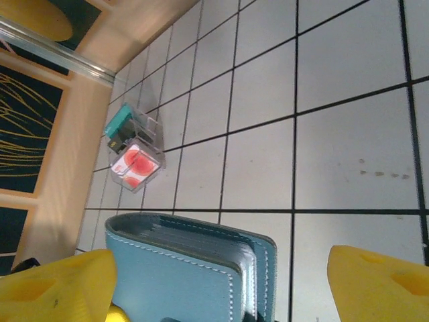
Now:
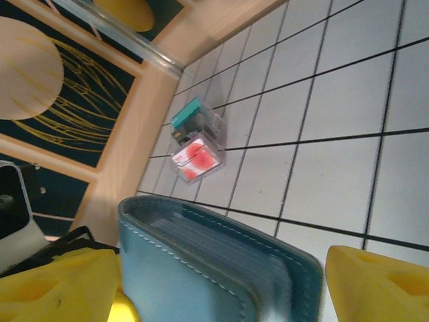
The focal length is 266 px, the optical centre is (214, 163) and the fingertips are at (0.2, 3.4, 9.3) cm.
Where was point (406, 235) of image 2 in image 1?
[326, 203]
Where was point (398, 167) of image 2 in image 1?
[311, 143]
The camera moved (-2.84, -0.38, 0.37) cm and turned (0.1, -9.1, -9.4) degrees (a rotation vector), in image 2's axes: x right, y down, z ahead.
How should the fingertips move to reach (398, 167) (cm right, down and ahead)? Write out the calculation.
Match in image 1: (311, 143)
Lens distortion: small
Without the rotation = (311, 143) rotated by (-0.1, 9.1, 9.4) degrees = (364, 163)
Parallax in x = 364 - 398 = -34 px
Pixels from centre = 364 - 214 = 150 px
Depth = (focal length * move right - pixels from centre * move ahead) / parallax = (266 * (-2.84) - 150 * 0.37) / (-34) = (-755.44 - 55.5) / (-34) = -810.94 / (-34) = 23.9 cm
Right of the camera ≈ 16.8 cm
Down from the camera ≈ 0.3 cm
From the fingertips = (right, down, depth) - fingertips = (16.8, 0.3, 23.9) - (0.2, 3.4, 9.3) = (16.6, -3.1, 14.6) cm
Would closing now pinch that exact spot? no
